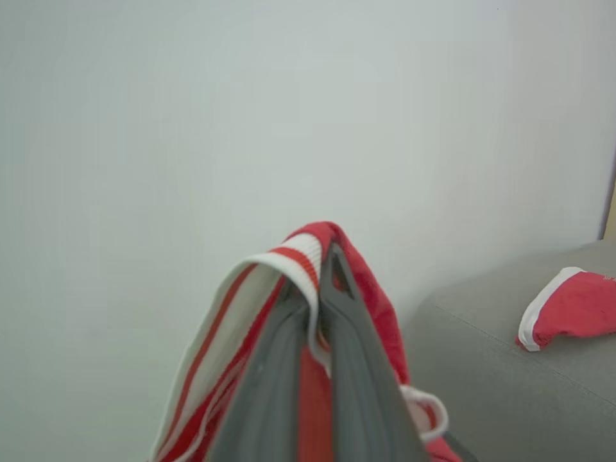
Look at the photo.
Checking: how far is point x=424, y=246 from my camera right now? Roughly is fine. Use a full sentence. Point x=424, y=246 has a depth from the camera of 31 inches.
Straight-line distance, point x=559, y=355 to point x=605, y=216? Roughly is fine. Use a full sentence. The 3D distance between point x=559, y=355 and point x=605, y=216 comes to 47 inches.
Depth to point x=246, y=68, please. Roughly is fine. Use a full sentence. As far as I can tell, point x=246, y=68 is 19 inches from the camera.
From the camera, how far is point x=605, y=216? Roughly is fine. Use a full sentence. Point x=605, y=216 is at a depth of 50 inches.
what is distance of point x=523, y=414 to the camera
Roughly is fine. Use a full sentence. In camera coordinates, point x=523, y=414 has a depth of 18 inches.
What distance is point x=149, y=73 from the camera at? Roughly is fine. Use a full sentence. The distance from the camera to point x=149, y=73 is 17 inches.
